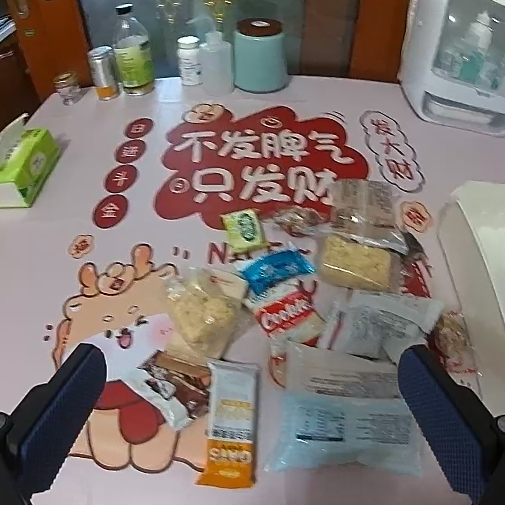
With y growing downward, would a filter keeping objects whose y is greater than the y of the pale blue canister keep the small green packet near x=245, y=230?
yes
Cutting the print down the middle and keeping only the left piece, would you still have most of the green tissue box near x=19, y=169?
yes
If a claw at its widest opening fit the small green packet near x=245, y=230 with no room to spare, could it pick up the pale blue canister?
no
